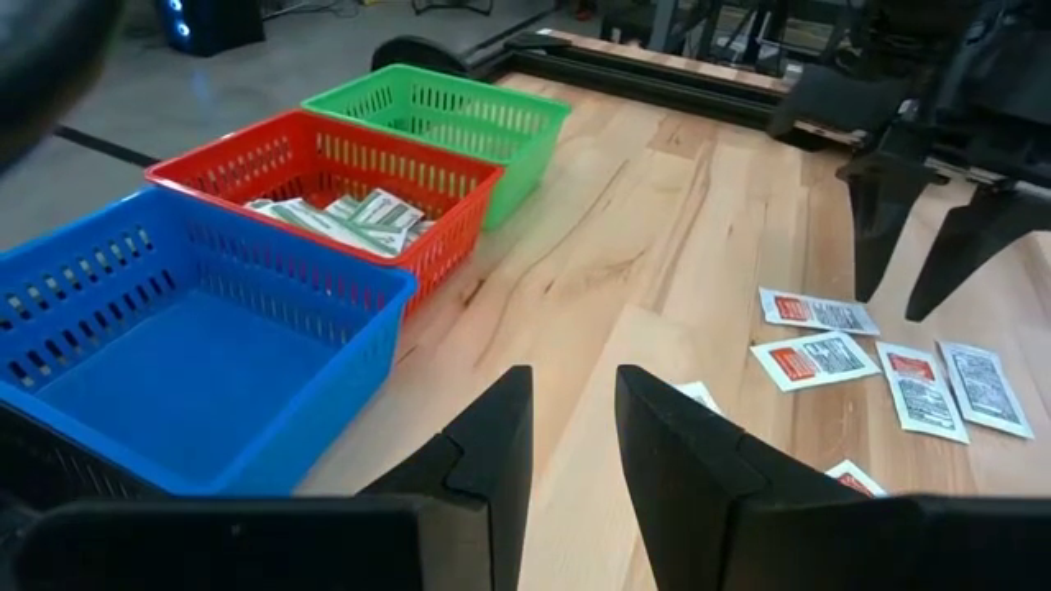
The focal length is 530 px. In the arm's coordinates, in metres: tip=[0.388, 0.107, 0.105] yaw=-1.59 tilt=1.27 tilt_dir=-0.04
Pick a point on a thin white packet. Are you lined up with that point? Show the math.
Thin white packet: at (815, 360)
Where the gripper would land if lowered vertically: below the image
Gap right in the image ≈ 0.149 m
Gap up in the image ≈ 0.131 m
Image right, in the arm's axes = (cos(yaw), sin(yaw)) = (cos(-1.59), sin(-1.59)) = (-0.019, -1.000)
Image up, in the arm's axes = (-sin(yaw), cos(yaw)) = (1.000, -0.019)
Move = gap right · image right + gap up · image up = 0.149 · (-0.019, -1.000) + 0.131 · (1.000, -0.019) = (0.128, -0.151) m
New position = tip + move = (0.388, 0.107) + (0.128, -0.151) = (0.516, -0.044) m
Length of the move = √(0.128² + (-0.151)²) = 0.198 m
Lined up (within 0.02 m)? 0.198 ≥ 0.02, so no
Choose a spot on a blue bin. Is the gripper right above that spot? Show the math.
Blue bin: at (199, 330)
Where the gripper would land if lowered vertically: below the image
Gap right in the image ≈ -0.168 m
Gap up in the image ≈ 0.122 m
Image right, in the arm's axes = (cos(yaw), sin(yaw)) = (cos(-1.59), sin(-1.59)) = (-0.019, -1.000)
Image up, in the arm's axes = (-sin(yaw), cos(yaw)) = (1.000, -0.019)
Move = gap right · image right + gap up · image up = -0.168 · (-0.019, -1.000) + 0.122 · (1.000, -0.019) = (0.125, 0.166) m
New position = tip + move = (0.388, 0.107) + (0.125, 0.166) = (0.513, 0.273) m
Length of the move = √(0.125² + 0.166²) = 0.208 m
Lined up (within 0.02 m)? 0.208 ≥ 0.02, so no
